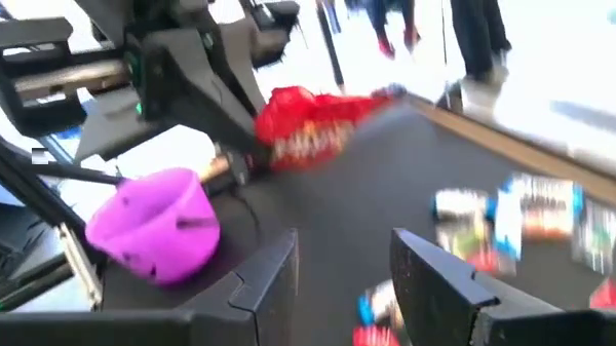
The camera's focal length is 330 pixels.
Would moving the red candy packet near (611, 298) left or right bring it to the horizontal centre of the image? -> left
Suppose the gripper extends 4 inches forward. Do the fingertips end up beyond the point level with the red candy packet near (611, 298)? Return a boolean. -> false
